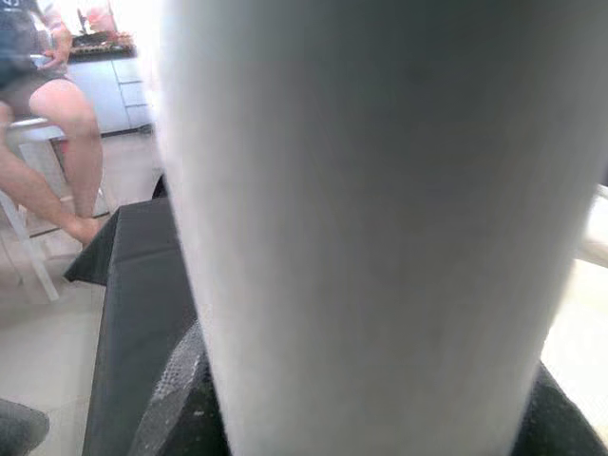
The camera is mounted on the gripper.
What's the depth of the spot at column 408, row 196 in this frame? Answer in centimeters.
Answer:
about 5.6 centimeters
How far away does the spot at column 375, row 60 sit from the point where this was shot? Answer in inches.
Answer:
about 2.1 inches
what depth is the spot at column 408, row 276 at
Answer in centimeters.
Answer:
about 5.8 centimeters
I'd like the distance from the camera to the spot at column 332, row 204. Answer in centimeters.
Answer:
about 5.7 centimeters
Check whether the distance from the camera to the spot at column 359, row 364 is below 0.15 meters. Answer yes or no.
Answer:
yes
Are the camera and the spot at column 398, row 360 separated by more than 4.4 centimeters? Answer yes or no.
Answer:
yes
